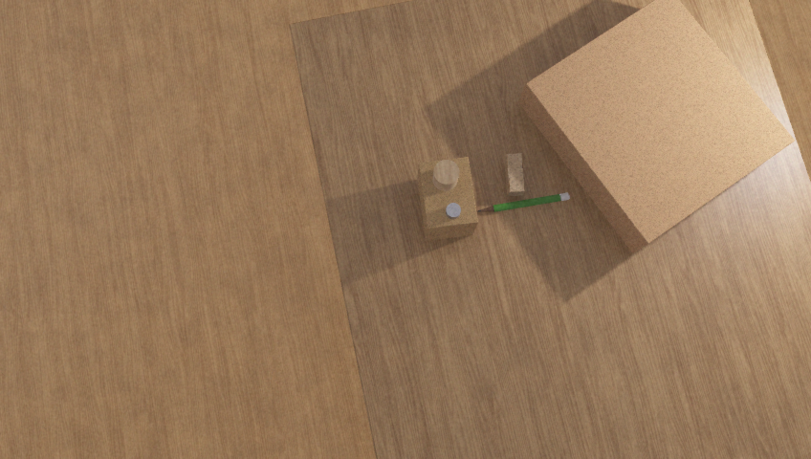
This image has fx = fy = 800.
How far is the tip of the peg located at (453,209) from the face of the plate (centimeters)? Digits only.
1.2
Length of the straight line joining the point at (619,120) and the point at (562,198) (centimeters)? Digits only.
12.3
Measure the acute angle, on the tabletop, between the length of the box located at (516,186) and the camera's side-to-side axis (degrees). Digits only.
87
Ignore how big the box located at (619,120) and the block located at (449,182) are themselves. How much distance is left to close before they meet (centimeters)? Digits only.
12.2
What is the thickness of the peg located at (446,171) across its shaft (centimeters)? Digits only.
3.1
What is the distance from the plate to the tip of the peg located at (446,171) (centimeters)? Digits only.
3.1
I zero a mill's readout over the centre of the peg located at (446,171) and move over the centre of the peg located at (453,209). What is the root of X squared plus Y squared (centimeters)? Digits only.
4.4
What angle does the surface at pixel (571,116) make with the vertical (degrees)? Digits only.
90
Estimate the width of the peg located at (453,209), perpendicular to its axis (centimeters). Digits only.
1.8
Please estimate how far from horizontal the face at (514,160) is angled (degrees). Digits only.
0
